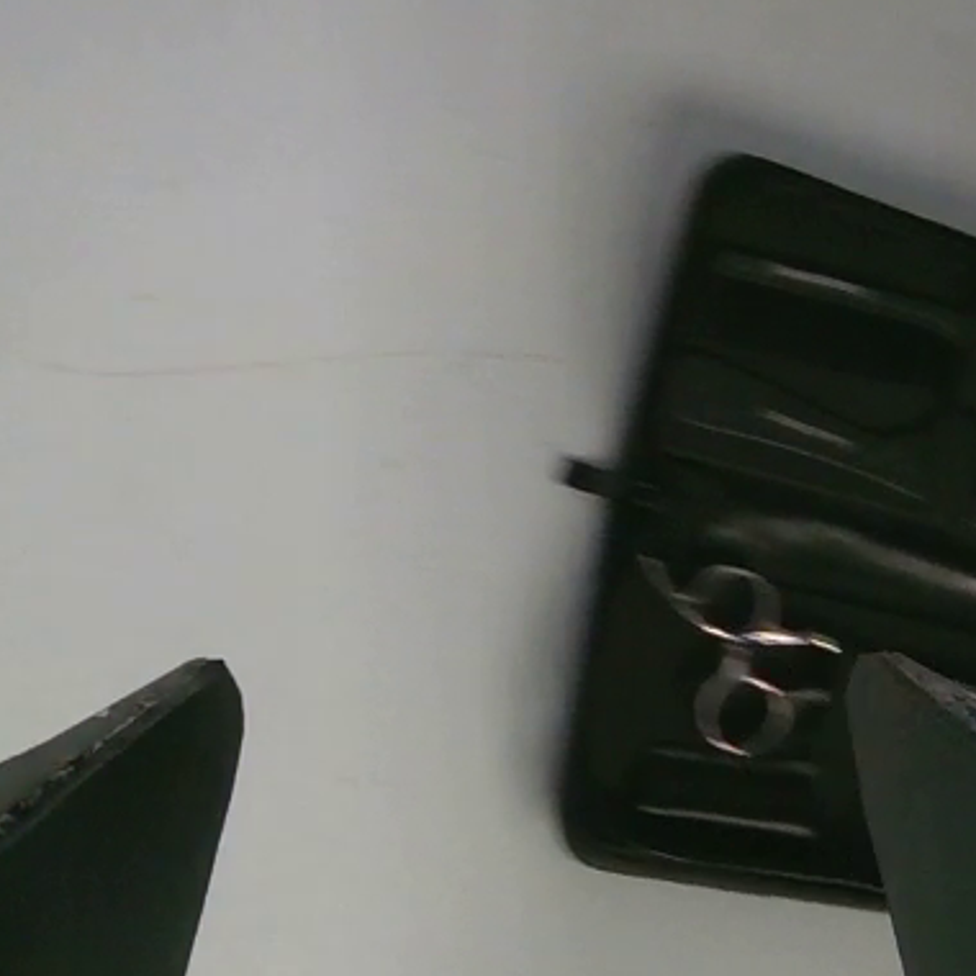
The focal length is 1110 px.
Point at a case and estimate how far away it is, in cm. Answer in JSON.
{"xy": [949, 435], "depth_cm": 34.8}
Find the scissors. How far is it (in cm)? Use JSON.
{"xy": [730, 597], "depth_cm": 33.2}
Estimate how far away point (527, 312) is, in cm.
33.3
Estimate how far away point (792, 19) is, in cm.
36.8
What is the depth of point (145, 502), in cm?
29.7
